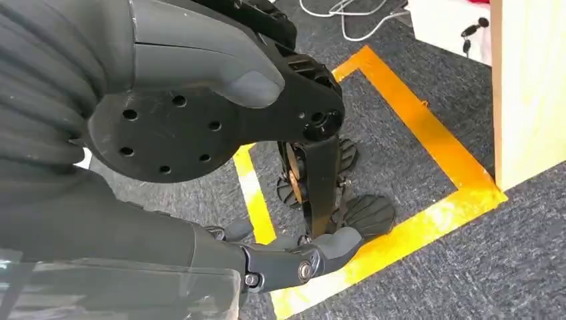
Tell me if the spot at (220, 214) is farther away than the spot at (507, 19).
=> Yes.
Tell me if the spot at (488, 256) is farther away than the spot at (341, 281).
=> No.
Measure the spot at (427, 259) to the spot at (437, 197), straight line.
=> 13.3 centimeters.
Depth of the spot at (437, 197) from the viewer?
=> 62.2 centimeters.
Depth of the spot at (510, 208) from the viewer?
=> 54.5 centimeters.
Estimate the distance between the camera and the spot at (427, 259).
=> 57.9 centimeters.
